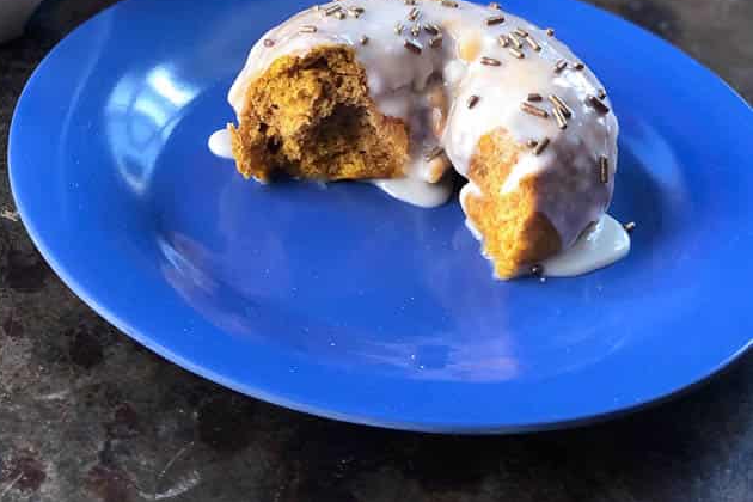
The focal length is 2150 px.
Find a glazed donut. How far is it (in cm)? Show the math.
Position in the image: (434, 115)
Endpoints: (248, 61), (613, 165)
Size in the image = sqrt((613 - 248)**2 + (165 - 61)**2) = 380 px
Actual size ~ 8.9 cm
Depth = focal length * actual size / size in the image = 2150 * 8.9 / 380 = 50.4 cm
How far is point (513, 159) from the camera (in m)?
0.482
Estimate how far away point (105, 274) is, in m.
0.465
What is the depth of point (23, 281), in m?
0.495
